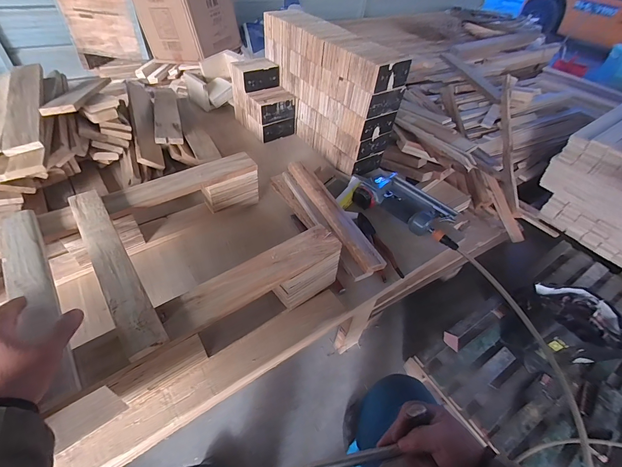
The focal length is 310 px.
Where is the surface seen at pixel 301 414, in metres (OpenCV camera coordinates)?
(-0.032, 0.593, 1.018)

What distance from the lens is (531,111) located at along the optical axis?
5.672 feet

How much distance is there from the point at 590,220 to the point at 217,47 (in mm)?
1980

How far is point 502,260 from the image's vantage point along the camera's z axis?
4.572ft

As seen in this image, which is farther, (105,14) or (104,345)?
(105,14)

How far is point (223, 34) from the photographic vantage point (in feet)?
5.142

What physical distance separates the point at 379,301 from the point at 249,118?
760 millimetres

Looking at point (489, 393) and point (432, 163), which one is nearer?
point (489, 393)

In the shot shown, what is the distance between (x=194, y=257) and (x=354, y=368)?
0.778m

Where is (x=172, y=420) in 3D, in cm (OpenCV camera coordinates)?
(-20.3, 27.3, 45.4)

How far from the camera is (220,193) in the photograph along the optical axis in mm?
701

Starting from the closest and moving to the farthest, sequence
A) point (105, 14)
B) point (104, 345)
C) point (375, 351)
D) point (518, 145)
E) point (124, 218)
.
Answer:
point (104, 345) < point (124, 218) < point (375, 351) < point (105, 14) < point (518, 145)

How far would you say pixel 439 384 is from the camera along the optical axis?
1.041 m

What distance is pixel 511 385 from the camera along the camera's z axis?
1032 millimetres

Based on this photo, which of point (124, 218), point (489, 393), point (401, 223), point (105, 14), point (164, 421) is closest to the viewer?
point (164, 421)

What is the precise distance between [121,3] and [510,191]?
2029mm

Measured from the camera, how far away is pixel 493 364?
1.073m

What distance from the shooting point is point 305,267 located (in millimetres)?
521

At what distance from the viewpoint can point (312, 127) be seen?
945mm

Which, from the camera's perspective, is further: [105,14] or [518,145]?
[518,145]

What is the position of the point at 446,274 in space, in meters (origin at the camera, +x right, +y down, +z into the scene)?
(0.602, 0.181, 1.374)

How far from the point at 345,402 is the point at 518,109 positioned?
69.60 inches

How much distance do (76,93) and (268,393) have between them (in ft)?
3.289
